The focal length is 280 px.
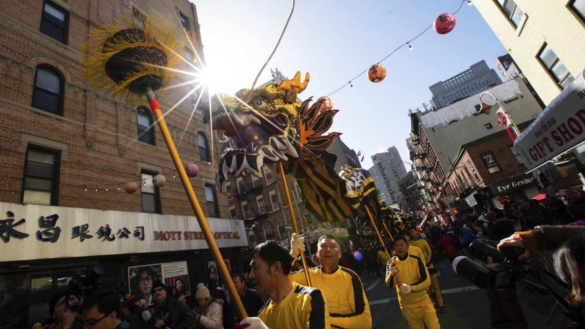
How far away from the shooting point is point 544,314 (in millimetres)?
4848

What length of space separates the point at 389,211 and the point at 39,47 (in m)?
13.0

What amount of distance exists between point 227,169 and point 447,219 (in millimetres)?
40081

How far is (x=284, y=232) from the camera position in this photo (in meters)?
29.6

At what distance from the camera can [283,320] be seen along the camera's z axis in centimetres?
227

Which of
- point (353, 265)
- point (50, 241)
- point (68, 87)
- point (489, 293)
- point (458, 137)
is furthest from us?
point (458, 137)

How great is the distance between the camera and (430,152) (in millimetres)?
41844

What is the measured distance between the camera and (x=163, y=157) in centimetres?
1287

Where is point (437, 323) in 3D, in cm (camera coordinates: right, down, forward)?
(217, 239, 416)

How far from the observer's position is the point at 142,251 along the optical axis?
1002cm

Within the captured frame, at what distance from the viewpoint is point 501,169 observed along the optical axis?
1011 inches

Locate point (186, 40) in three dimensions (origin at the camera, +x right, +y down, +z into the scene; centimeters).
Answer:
(-668, -780, 1753)

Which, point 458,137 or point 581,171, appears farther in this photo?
point 458,137

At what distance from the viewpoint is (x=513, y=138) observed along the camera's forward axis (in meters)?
14.6

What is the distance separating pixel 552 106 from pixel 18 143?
14.0 metres

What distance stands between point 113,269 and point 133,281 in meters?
0.85

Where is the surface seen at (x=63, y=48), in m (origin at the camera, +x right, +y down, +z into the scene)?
(-8.73, -4.41, 10.59)

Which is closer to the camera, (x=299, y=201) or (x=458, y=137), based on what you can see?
(x=299, y=201)

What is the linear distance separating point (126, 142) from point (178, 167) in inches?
452

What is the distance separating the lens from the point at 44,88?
382 inches

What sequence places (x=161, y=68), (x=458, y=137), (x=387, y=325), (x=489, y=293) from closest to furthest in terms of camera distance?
(x=489, y=293) → (x=161, y=68) → (x=387, y=325) → (x=458, y=137)

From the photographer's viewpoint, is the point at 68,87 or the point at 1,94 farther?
the point at 68,87

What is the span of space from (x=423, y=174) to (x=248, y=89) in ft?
196
